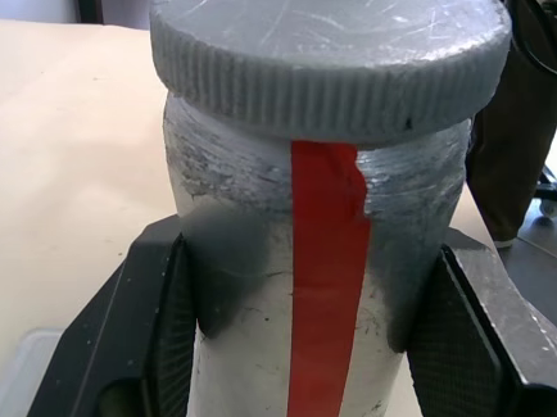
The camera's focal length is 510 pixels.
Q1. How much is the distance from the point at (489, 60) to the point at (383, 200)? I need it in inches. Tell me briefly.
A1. The Euclidean distance from the point at (489, 60) to the point at (383, 200) measures 0.8 in.

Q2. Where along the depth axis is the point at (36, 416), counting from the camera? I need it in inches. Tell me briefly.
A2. From the viewpoint of this photo, the point at (36, 416) is 2.3 in away.

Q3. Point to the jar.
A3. (302, 323)

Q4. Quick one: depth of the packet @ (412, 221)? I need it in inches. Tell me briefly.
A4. The camera can't see the packet from here.

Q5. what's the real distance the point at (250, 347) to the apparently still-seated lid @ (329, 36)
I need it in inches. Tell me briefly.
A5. Straight-line distance, the point at (250, 347) to the apparently still-seated lid @ (329, 36): 1.8 in.

